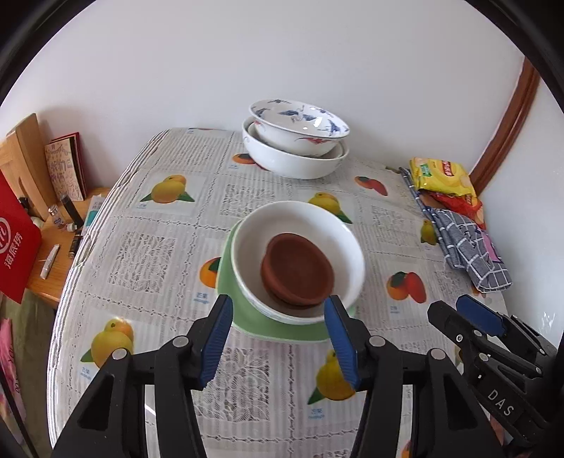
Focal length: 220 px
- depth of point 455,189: 38.8 cm
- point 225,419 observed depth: 15.0 cm
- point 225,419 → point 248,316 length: 10.7 cm
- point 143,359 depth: 6.5 cm
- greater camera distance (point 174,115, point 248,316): point 174,115
